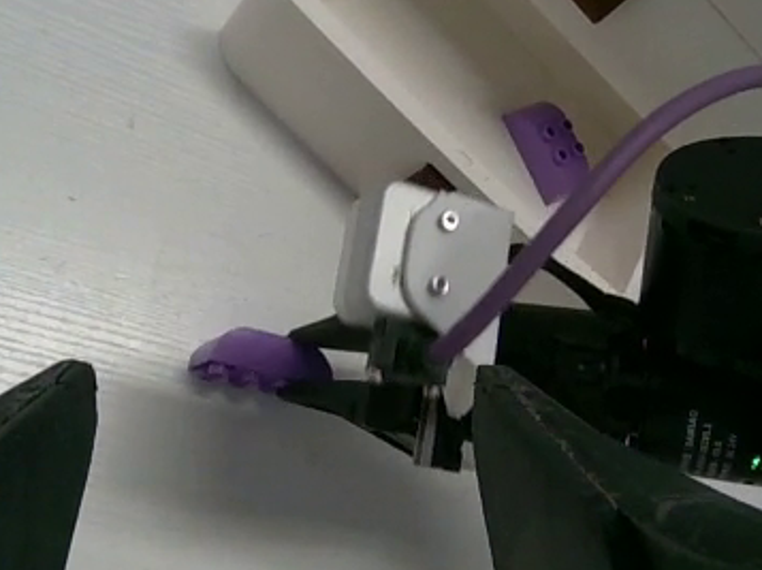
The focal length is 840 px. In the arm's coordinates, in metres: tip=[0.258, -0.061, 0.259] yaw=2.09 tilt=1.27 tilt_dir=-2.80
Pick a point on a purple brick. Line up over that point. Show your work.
Purple brick: at (551, 150)
Where the gripper would land: (23, 496)
Gap right in the image: about 0.282 m
Gap up in the image: about 0.217 m
Image right, in the arm's axes = (cos(yaw), sin(yaw)) = (cos(2.09), sin(2.09)) = (-0.496, 0.868)
Image up, in the arm's axes = (-sin(yaw), cos(yaw)) = (-0.868, -0.496)
Move = gap right * image right + gap up * image up = 0.282 * (-0.496, 0.868) + 0.217 * (-0.868, -0.496) = (-0.328, 0.137) m
New position = tip + move = (0.258, -0.061) + (-0.328, 0.137) = (-0.070, 0.076) m
Distance to move = sqrt((-0.328)^2 + 0.137^2) = 0.355 m
Already lined up (within 0.02 m)? 0.355 >= 0.02, so no
